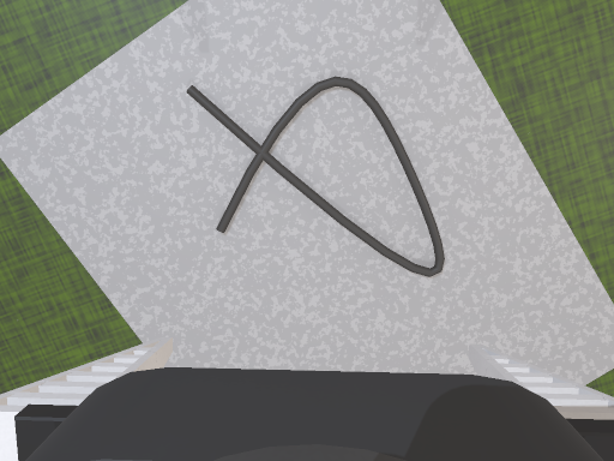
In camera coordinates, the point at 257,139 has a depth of 28.1 cm.
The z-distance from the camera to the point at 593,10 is 27.3 cm.
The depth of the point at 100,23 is 26.9 cm.
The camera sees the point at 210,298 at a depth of 29.7 cm.
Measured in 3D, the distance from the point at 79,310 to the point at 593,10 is 34.2 cm.
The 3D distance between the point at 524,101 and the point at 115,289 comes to 26.3 cm.
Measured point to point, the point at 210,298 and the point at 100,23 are 16.6 cm apart.
